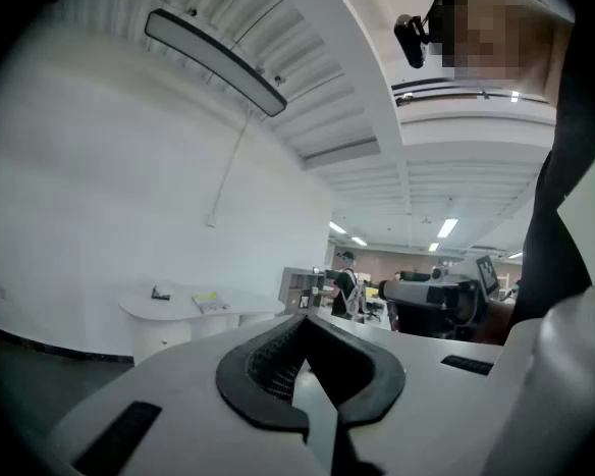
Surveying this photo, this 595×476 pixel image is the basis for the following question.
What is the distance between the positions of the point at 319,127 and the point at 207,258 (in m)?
1.77

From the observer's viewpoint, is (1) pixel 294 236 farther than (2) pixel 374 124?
Yes

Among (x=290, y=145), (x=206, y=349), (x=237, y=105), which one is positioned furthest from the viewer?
(x=290, y=145)

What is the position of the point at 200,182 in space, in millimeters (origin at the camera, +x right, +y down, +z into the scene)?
(-834, -474, 1158)

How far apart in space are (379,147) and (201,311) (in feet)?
6.83

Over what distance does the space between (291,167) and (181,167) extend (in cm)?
130.7

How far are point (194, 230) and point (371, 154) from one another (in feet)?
6.14

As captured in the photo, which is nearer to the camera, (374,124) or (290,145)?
(374,124)

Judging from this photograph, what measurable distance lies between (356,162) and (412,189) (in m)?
1.14

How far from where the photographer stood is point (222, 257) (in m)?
1.36

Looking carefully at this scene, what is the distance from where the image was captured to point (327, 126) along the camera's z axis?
145.5 centimetres

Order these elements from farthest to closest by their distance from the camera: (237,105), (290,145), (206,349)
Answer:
(290,145) > (237,105) > (206,349)

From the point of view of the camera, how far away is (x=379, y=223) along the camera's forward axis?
12.194ft

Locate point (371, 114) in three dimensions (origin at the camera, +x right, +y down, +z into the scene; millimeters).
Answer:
(577, -976, 952)

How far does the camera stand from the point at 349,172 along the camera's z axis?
214.8 cm

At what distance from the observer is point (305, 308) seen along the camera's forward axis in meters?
2.25

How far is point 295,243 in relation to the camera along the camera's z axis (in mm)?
2092

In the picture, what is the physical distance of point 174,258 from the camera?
1050 mm

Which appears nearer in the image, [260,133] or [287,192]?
[260,133]

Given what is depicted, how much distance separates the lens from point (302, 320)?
0.330ft

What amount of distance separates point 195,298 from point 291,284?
1.20 metres

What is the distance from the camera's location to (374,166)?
6.110 feet

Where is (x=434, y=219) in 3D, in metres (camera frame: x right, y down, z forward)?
(2.907, -0.399, 2.614)
